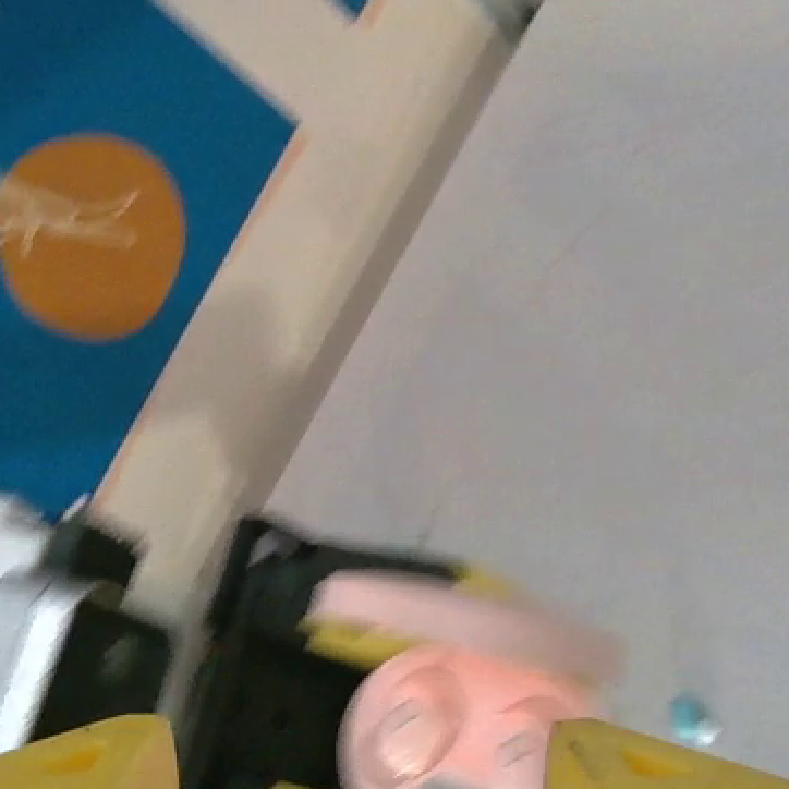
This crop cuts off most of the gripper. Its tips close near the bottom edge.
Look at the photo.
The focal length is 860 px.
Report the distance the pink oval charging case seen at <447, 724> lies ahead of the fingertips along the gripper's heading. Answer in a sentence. Moving straight along its axis, the tool tip reaches the level of the pink oval charging case seen at <447, 724> after 0.062 m.
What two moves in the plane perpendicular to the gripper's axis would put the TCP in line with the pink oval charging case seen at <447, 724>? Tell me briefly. Go 0.018 m right and 0.055 m down.
